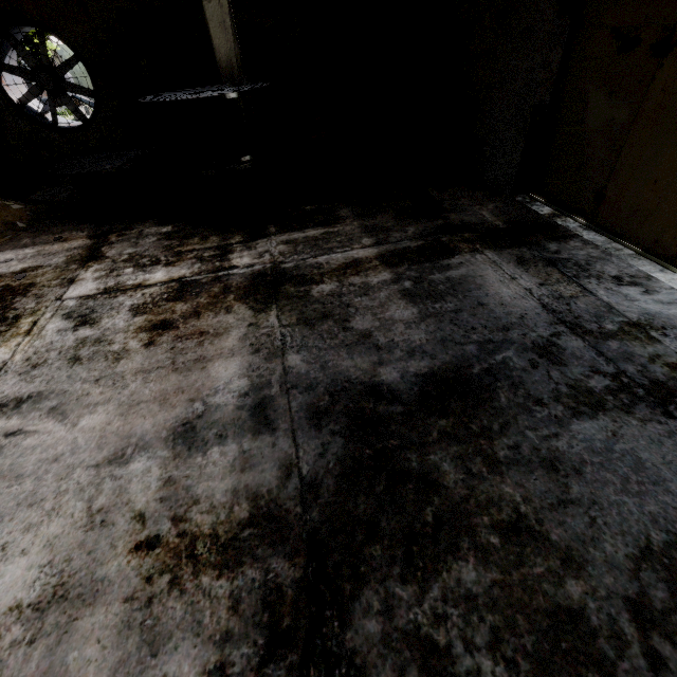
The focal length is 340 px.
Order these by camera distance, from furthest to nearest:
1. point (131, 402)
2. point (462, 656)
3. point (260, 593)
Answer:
point (131, 402)
point (260, 593)
point (462, 656)

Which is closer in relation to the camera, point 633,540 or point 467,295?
point 633,540

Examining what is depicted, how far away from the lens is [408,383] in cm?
288

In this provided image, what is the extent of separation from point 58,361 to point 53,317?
3.17ft

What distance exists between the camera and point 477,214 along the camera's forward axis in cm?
532

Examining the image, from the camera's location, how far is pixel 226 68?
634 centimetres

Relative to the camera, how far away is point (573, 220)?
4.88m

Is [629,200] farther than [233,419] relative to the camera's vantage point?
Yes

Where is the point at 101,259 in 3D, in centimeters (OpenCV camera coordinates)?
(-365, -121, 521)

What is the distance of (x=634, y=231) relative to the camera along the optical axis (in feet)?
13.6

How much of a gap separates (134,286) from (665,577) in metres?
5.56

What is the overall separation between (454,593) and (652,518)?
1268 millimetres

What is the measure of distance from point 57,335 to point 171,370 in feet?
5.59

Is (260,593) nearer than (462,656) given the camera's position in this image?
No

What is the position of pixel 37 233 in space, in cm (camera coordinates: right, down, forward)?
(-558, -195, 628)

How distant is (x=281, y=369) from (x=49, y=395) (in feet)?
7.10

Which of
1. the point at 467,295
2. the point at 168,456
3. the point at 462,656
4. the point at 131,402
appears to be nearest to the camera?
the point at 462,656

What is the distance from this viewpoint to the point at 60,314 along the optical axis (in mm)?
4133

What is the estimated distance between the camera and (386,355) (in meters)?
3.15

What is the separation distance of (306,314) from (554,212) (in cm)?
425

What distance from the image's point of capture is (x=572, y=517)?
6.61ft

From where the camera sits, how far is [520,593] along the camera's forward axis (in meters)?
1.77

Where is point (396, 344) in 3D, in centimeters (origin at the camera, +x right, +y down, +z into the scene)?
(55, 6, 326)
